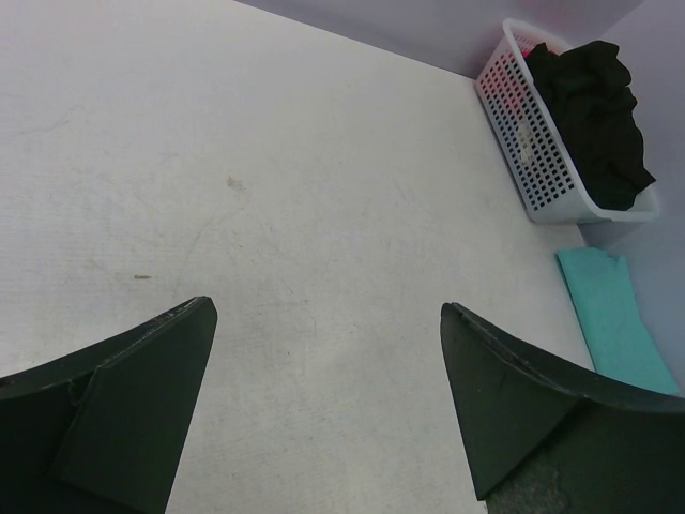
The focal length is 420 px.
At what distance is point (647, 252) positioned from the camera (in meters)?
0.714

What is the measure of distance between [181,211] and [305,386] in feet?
0.622

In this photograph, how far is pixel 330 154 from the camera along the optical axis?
490 millimetres

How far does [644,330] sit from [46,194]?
2.783 ft

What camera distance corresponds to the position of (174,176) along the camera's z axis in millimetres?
382

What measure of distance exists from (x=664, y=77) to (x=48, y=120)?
865mm

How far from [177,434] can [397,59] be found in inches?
25.41

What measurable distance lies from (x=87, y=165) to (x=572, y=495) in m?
0.390

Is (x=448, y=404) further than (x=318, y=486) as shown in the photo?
Yes

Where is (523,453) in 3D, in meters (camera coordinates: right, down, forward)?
(0.036, 0.038, 0.082)

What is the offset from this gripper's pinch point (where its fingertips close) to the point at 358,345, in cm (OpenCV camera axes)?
(2.2, 6.5, 26.6)

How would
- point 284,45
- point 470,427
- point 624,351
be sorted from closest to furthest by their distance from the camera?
point 470,427
point 284,45
point 624,351

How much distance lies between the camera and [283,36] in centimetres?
52.4

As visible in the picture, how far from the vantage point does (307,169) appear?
18.29 inches

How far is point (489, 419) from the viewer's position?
0.331 ft

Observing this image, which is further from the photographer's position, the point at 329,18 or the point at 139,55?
the point at 329,18

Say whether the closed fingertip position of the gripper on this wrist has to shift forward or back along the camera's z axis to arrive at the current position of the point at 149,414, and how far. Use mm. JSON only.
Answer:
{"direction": "back", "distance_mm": 48}

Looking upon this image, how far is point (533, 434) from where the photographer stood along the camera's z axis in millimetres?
78

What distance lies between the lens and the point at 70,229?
321 mm

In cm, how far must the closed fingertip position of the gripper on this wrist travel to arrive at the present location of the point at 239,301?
23.6

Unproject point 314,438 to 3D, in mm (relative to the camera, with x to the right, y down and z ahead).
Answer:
(-22, 150, 357)

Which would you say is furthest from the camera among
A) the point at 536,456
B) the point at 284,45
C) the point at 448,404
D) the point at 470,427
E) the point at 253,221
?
the point at 284,45

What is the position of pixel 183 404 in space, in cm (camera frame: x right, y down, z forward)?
(-4.6, 4.2, 12.3)

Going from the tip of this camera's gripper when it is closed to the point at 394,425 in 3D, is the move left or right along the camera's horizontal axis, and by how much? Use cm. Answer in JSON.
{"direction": "right", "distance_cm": 5.7}

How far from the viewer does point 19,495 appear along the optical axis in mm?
66

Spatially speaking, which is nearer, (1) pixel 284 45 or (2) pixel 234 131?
(2) pixel 234 131

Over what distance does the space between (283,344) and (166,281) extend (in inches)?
4.43
